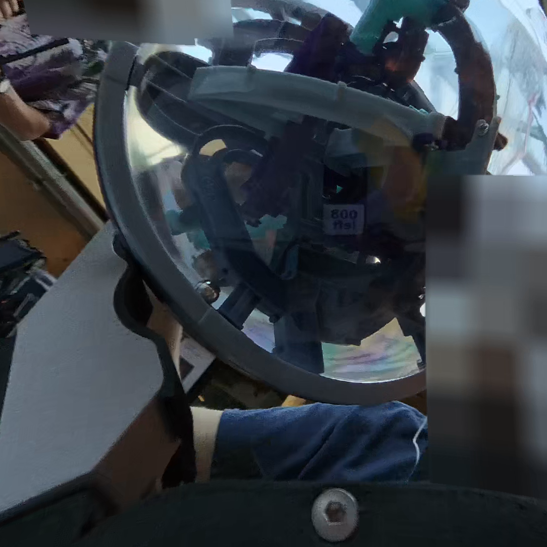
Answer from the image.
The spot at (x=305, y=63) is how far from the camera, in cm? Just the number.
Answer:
10.3
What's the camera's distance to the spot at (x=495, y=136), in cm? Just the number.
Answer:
9.9
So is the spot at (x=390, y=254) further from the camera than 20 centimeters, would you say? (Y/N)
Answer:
N
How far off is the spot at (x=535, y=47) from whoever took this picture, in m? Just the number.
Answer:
0.109
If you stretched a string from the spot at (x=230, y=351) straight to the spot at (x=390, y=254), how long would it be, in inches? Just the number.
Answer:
2.0
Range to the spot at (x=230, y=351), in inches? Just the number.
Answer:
4.5
